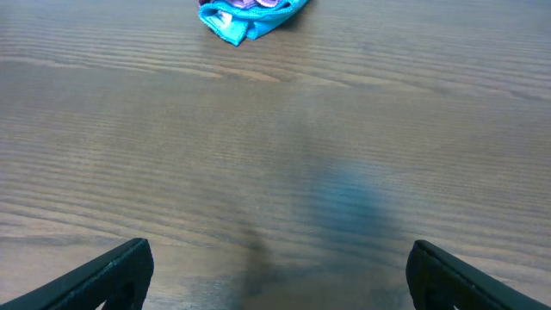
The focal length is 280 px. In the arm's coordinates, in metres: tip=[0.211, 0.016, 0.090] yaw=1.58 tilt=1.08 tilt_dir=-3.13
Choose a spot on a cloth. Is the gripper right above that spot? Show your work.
Cloth: at (234, 22)
Spot straight below the gripper: (275, 302)
Gap right in the image ≈ -0.052 m
Gap up in the image ≈ 0.288 m
Image right, in the arm's axes = (cos(yaw), sin(yaw)) = (cos(1.58), sin(1.58)) = (-0.009, 1.000)
Image up, in the arm's axes = (-sin(yaw), cos(yaw)) = (-1.000, -0.009)
Move = gap right × image right + gap up × image up = -0.052 × (-0.009, 1.000) + 0.288 × (-1.000, -0.009) = (-0.288, -0.055) m
Goal = tip + move = (0.211, 0.016) + (-0.288, -0.055) = (-0.077, -0.039) m
Length of the move = √((-0.288)² + (-0.055)²) = 0.293 m
Lined up (within 0.02 m)? 0.293 ≥ 0.02, so no
